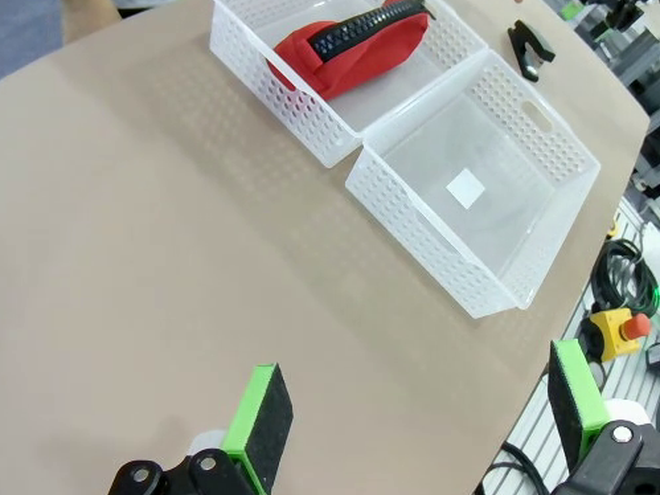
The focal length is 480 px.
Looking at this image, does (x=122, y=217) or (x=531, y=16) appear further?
(x=531, y=16)

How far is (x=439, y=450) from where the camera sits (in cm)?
40.0

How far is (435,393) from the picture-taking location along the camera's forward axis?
422 mm

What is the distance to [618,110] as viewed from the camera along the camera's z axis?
2.624 ft

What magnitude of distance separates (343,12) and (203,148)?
300 mm

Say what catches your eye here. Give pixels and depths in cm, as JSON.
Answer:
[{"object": "red pouch", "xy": [352, 43], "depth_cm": 43.0}, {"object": "black stapler", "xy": [528, 49], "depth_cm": 71.3}, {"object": "emergency-stop button", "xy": [618, 332], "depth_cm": 65.7}]

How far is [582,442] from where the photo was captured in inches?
3.47

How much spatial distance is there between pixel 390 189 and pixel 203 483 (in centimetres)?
36.2

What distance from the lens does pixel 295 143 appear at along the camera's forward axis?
0.48 m

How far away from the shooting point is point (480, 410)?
1.412ft

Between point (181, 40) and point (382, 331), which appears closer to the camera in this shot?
point (382, 331)

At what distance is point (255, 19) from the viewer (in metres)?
0.50

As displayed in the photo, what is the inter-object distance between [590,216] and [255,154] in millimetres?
476

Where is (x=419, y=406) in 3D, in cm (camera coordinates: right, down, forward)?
(7.9, 14.4, 41.2)

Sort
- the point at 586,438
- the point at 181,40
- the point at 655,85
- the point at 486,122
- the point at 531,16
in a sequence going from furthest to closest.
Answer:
the point at 655,85
the point at 531,16
the point at 486,122
the point at 181,40
the point at 586,438

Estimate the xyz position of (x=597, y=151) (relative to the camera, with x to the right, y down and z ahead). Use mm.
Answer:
(442, -158, 700)

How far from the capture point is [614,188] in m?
0.67

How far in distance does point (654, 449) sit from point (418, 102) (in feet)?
1.43
